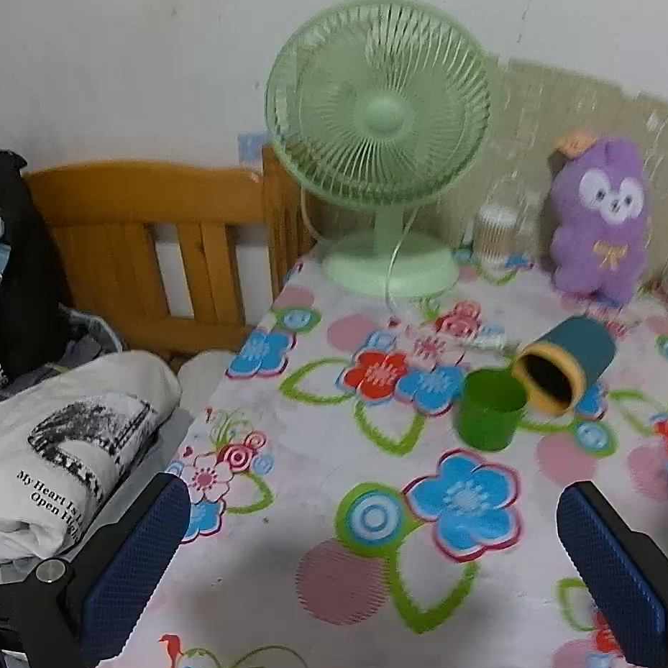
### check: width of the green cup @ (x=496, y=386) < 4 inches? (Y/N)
Y.

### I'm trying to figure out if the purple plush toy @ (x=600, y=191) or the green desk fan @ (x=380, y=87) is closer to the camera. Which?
green desk fan

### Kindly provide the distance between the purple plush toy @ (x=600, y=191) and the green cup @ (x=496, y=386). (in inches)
12.7

